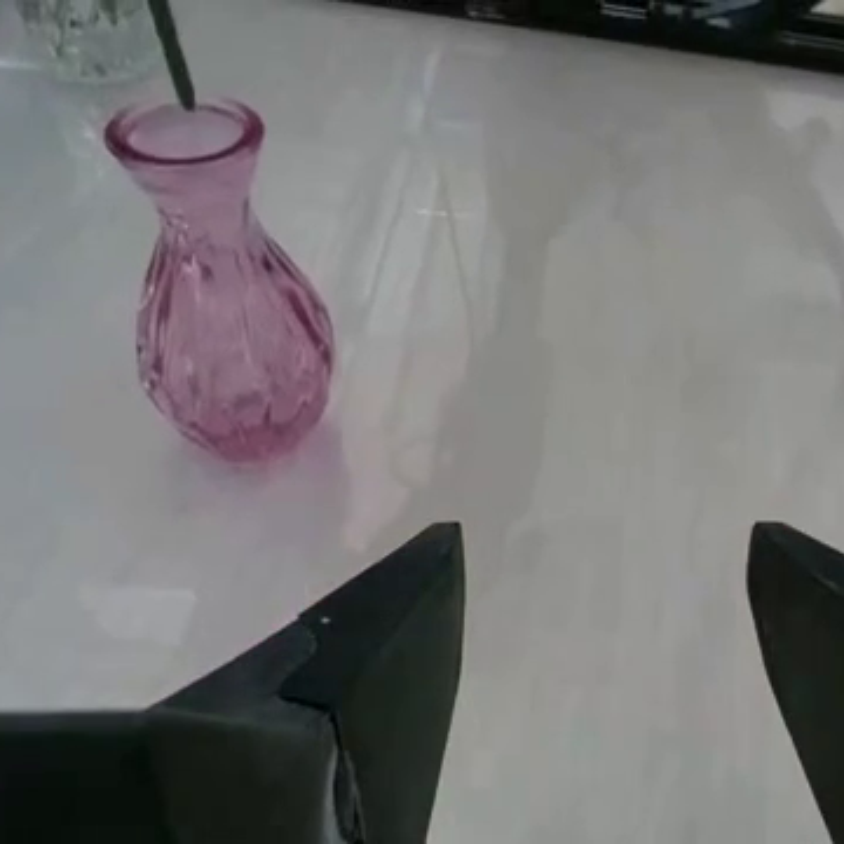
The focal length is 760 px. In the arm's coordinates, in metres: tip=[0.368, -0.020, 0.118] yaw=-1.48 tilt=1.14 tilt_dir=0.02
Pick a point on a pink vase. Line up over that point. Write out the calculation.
Pink vase: at (235, 324)
Spot straight below the gripper: (516, 835)
Error right in the image ≈ -0.090 m
Error up in the image ≈ 0.113 m
Image right, in the arm's axes = (cos(yaw), sin(yaw)) = (cos(-1.48), sin(-1.48)) = (0.091, -0.996)
Image up, in the arm's axes = (-sin(yaw), cos(yaw)) = (0.996, 0.091)
Move = error right · image right + error up · image up = -0.090 · (0.091, -0.996) + 0.113 · (0.996, 0.091) = (0.104, 0.100) m
New position = tip + move = (0.368, -0.020) + (0.104, 0.100) = (0.472, 0.080) m
Distance to move = √(0.104² + 0.100²) = 0.144 m
Lined up to begin with (within 0.02 m)? 0.144 ≥ 0.02, so no
